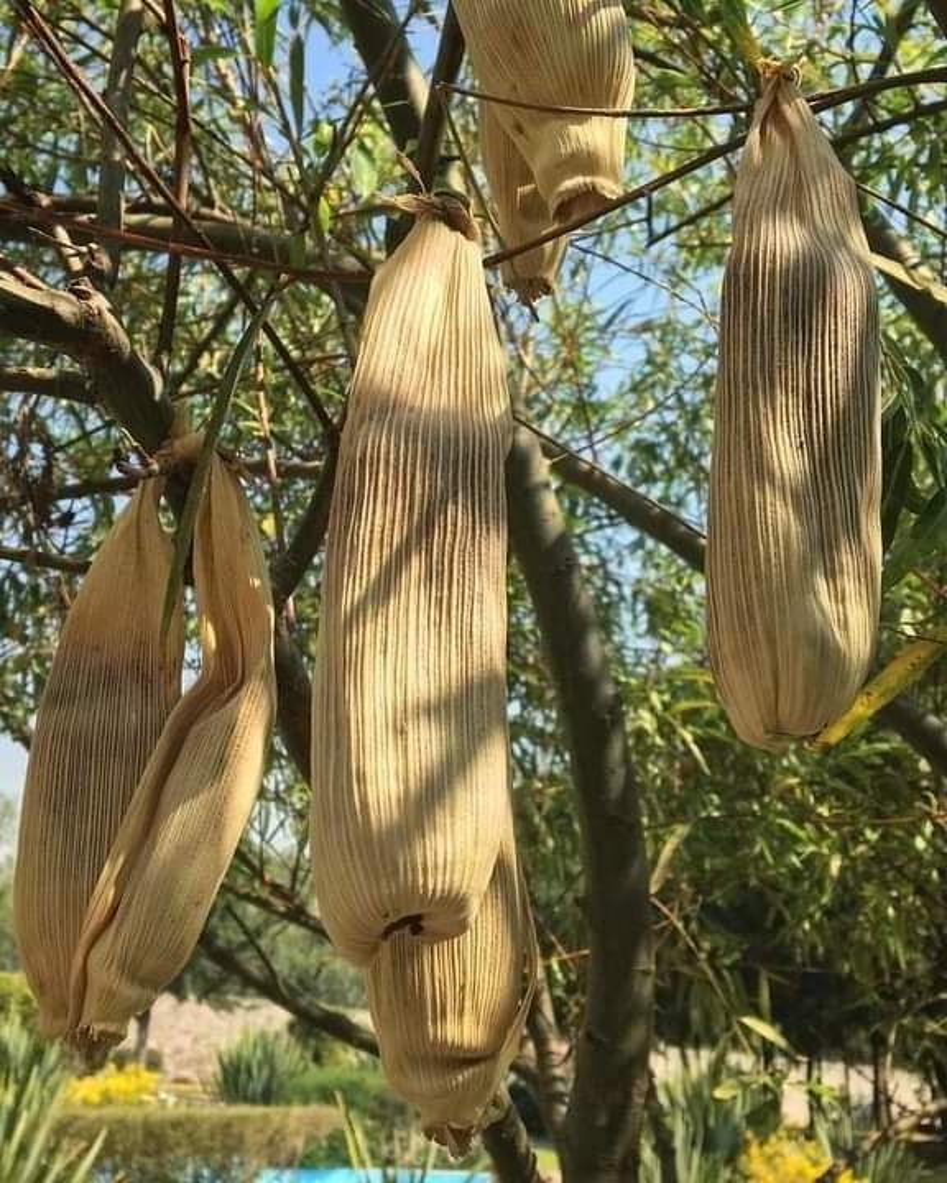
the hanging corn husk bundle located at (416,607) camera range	66.6 centimeters
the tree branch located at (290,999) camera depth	111.7 centimeters
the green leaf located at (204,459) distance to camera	70.7 centimeters
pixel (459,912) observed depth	66.2 centimeters
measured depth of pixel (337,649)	66.7 centimeters
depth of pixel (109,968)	68.2 centimeters
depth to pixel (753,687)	66.5 centimeters
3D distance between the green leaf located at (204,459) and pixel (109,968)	15.5 centimeters
